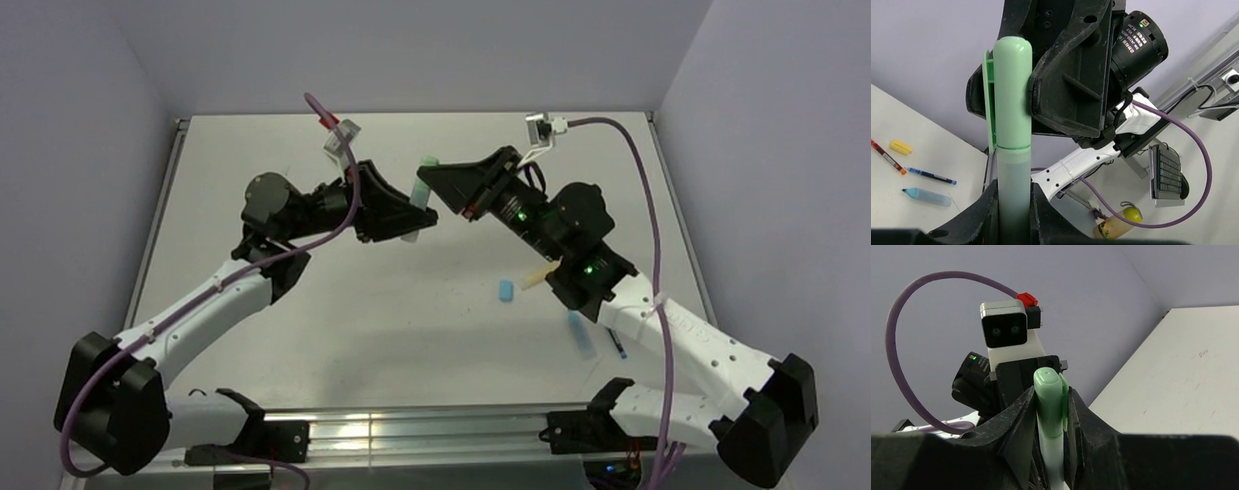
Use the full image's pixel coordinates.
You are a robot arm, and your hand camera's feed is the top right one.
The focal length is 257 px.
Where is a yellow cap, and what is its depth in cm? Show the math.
Position in the image: (901, 146)
Edge pixels: (890, 142), (910, 152)
Size in the image = sqrt((910 - 890)**2 + (152 - 142)**2) = 22 px
Physical size ~ 4.6 cm
Distance = focal length * physical size / size in the image = 257 * 4.6 / 22 = 53.7 cm
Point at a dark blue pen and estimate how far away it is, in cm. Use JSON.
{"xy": [929, 175], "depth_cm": 57.2}
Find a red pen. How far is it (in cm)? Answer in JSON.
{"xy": [882, 154], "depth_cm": 52.2}
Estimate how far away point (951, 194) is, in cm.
58.7
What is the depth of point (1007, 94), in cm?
9.1
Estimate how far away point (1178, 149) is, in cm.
97.8
